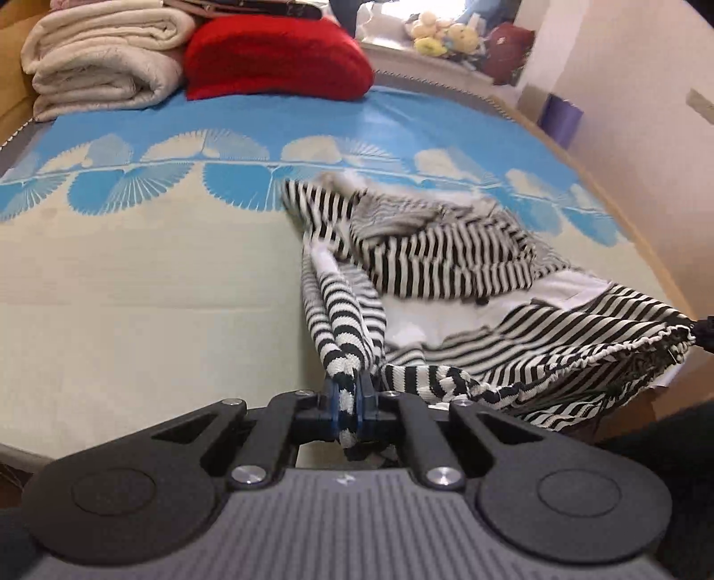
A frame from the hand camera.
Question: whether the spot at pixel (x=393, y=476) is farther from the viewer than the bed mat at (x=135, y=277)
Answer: No

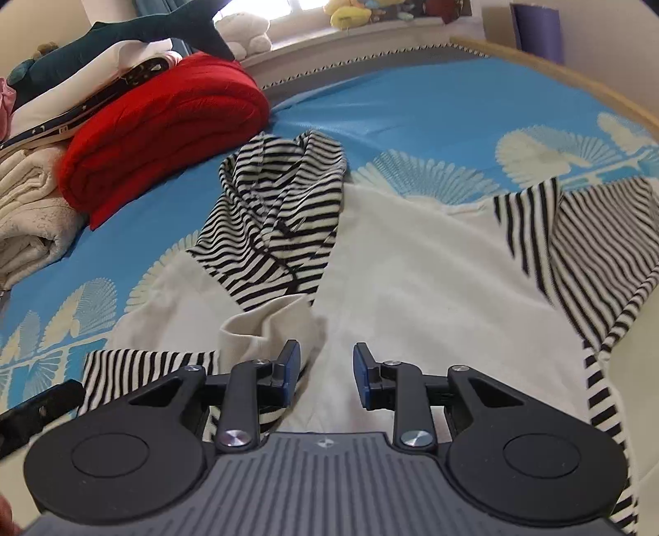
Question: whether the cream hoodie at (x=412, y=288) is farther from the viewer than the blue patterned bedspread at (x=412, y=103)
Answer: No

